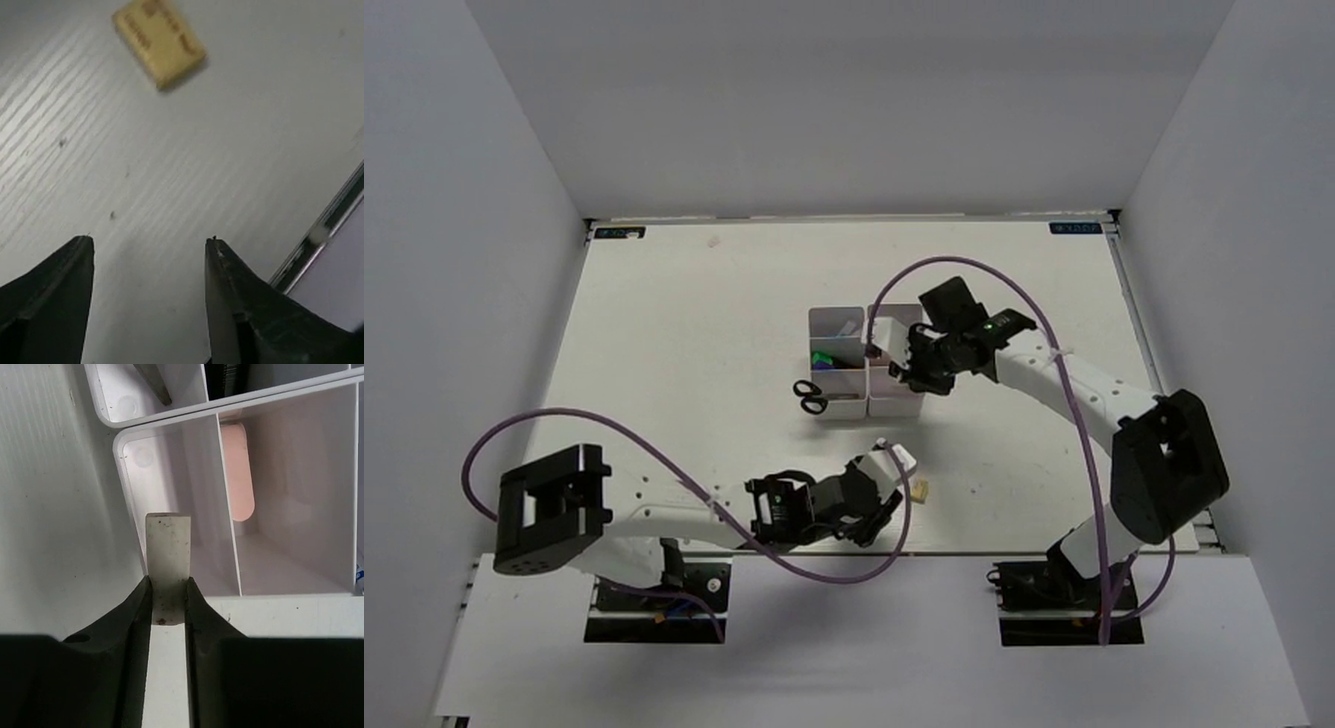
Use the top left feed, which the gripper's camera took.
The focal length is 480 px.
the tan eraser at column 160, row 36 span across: 2.3cm
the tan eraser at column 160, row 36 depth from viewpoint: 18.0cm
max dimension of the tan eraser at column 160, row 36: 3.4cm
